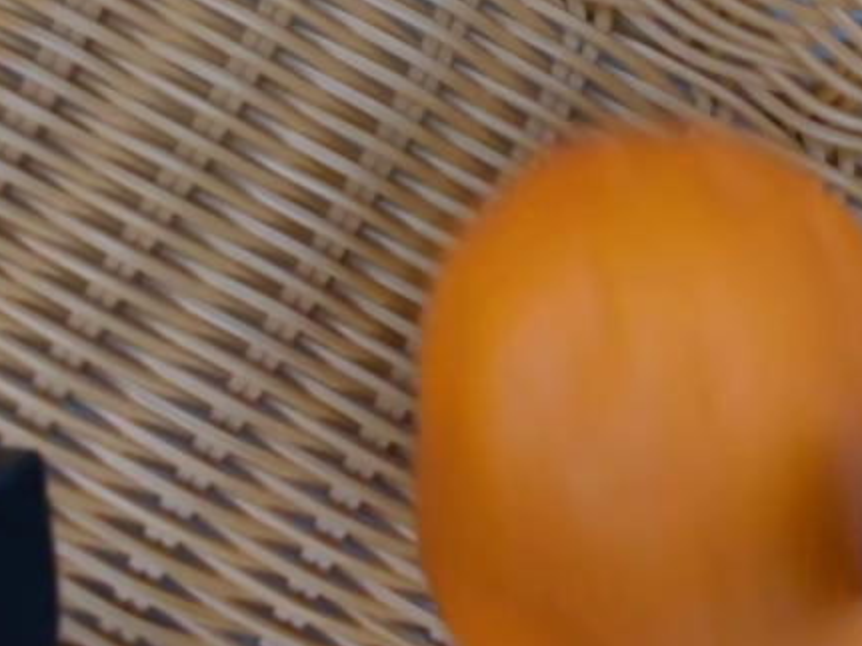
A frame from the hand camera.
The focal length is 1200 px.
[INFO] the blurred orange at (x=663, y=389) alignment move from the gripper axis: Right 2.3 cm, then up 0.2 cm
[INFO] the blurred orange at (x=663, y=389) forward distance from tips along the gripper's axis: 1.7 cm
